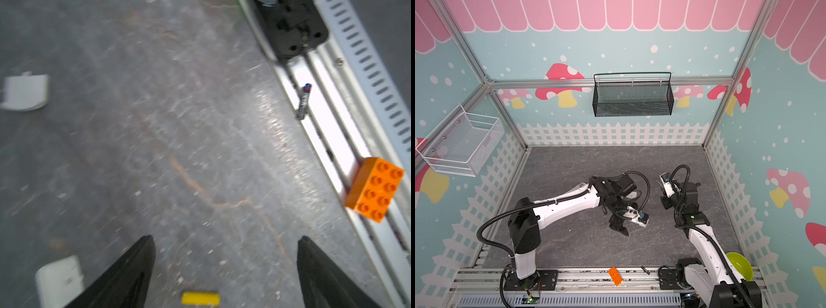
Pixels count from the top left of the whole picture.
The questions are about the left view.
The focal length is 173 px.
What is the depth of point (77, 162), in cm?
21.5
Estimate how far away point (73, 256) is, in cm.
20.9
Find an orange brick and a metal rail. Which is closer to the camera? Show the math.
Orange brick: pixel (375, 189), depth ≈ 19.3 cm
Metal rail: pixel (329, 139), depth ≈ 21.7 cm
Compare the depths: 19.3 < 21.7
Closer: orange brick
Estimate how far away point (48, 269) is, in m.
0.198
